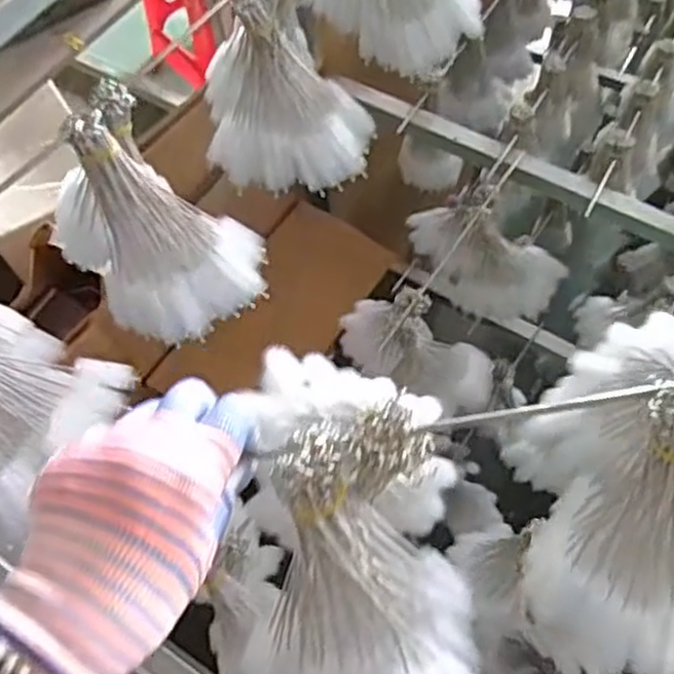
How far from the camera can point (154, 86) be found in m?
2.191

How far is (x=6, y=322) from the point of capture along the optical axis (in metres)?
0.641

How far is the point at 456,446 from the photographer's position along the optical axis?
127.6 cm

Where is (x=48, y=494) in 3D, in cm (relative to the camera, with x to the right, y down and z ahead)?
(-12.6, 6.9, 34.0)

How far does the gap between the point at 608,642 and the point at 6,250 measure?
1385 millimetres

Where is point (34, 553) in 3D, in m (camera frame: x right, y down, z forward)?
(-0.127, 0.091, 0.329)

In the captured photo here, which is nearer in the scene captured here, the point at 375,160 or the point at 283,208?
the point at 283,208

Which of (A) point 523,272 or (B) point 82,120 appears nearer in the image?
(B) point 82,120

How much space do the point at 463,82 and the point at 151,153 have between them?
0.502 m

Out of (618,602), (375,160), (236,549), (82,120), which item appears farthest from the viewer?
(375,160)

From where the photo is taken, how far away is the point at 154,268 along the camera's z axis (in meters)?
0.646

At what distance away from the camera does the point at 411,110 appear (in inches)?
40.76

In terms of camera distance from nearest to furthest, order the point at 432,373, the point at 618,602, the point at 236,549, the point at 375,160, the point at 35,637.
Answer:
the point at 35,637
the point at 618,602
the point at 236,549
the point at 432,373
the point at 375,160

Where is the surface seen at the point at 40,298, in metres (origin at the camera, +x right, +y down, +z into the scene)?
(-0.525, -0.070, 1.366)

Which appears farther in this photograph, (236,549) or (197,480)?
(236,549)

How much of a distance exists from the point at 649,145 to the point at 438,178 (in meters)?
0.313

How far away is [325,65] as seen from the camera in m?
1.073

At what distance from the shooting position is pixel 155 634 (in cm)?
33.3

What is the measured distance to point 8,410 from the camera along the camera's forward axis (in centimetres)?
57.0

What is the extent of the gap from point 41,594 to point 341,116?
1.734ft

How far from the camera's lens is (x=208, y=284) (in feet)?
2.139

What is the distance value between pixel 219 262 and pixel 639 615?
0.414 meters

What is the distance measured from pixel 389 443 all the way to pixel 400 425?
0.034ft
